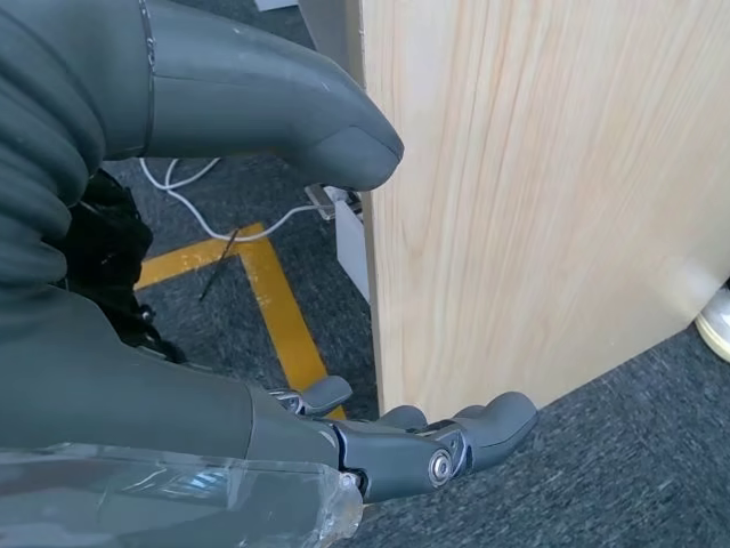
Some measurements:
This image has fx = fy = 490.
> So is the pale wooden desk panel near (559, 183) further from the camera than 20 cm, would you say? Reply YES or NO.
YES
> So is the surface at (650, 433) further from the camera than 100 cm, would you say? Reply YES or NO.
NO
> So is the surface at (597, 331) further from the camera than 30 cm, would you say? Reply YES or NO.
YES
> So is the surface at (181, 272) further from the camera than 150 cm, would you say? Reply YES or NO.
NO
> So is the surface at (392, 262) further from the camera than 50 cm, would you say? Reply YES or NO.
NO
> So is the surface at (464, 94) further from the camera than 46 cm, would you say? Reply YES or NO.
NO
